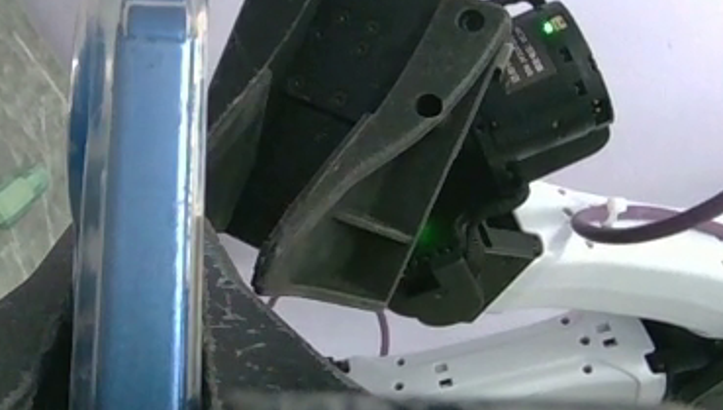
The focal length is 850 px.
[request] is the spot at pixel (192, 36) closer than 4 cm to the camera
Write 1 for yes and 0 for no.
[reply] 0
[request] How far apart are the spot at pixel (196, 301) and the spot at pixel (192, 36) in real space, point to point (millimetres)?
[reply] 25 mm
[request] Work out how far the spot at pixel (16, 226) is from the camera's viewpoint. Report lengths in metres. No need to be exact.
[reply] 0.58 m
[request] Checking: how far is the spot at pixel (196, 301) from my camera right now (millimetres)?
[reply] 72 mm
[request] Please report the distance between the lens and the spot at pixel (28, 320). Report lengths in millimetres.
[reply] 90 mm
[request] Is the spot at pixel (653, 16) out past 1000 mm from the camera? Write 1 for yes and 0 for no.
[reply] 0
